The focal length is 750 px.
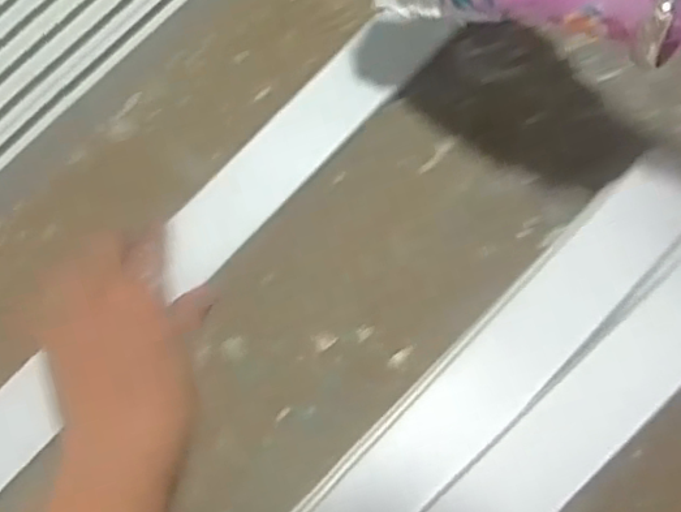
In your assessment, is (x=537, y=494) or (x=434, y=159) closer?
(x=537, y=494)

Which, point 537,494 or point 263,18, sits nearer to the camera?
point 537,494

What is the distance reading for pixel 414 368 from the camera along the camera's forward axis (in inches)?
16.79

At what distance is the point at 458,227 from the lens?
450 mm

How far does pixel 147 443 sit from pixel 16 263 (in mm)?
164

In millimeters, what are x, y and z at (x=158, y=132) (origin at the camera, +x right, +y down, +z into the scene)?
(-110, -74, 450)

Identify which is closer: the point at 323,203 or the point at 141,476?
the point at 141,476

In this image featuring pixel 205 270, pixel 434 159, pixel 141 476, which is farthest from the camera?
pixel 434 159

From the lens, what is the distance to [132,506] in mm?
310

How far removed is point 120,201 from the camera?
44.0 cm

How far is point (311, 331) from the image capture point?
0.428 metres

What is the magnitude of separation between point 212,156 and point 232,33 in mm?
83

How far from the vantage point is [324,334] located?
0.428 m

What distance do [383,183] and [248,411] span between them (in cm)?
15.6

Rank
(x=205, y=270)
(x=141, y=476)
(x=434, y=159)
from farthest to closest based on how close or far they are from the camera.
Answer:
(x=434, y=159), (x=205, y=270), (x=141, y=476)

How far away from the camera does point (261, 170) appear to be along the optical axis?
1.432 feet

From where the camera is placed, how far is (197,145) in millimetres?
450

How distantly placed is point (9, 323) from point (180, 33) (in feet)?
0.671

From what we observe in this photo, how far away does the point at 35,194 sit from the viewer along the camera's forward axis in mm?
437

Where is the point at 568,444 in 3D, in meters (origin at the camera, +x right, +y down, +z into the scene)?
(0.106, 0.088, 0.351)

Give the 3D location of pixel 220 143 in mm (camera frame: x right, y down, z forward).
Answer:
(-73, -67, 453)

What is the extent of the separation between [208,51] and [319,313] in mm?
178

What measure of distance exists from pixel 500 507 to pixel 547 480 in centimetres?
2.5
